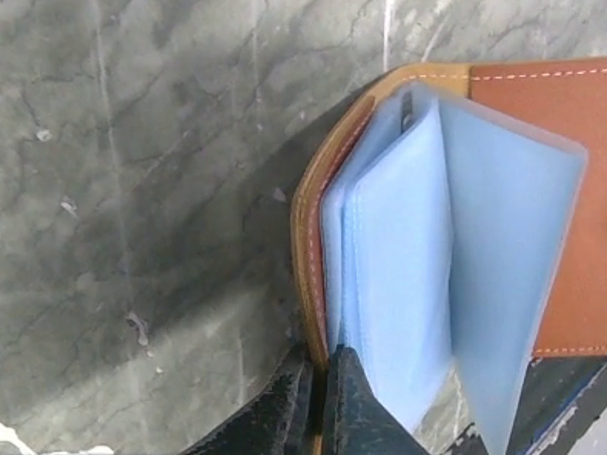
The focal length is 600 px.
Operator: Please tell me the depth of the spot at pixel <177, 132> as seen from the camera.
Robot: 137 mm, roughly.
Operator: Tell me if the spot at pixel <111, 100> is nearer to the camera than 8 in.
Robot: yes
